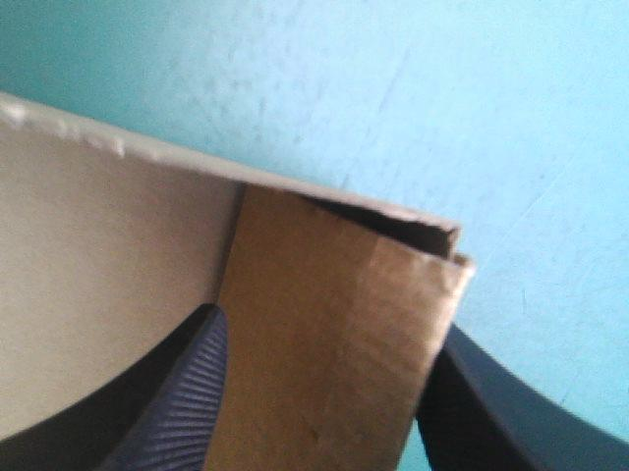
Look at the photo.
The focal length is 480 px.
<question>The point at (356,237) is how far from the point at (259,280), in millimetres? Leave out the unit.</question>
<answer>56</answer>
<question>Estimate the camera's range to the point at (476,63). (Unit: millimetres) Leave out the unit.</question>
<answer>202</answer>
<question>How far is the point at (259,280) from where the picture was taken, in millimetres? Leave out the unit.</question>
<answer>155</answer>
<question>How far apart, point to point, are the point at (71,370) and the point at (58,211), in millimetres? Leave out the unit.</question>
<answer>61</answer>
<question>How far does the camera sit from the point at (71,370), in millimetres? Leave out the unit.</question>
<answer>186</answer>
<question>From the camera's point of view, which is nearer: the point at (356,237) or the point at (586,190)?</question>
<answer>point at (356,237)</answer>
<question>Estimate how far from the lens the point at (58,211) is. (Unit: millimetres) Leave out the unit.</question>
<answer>177</answer>
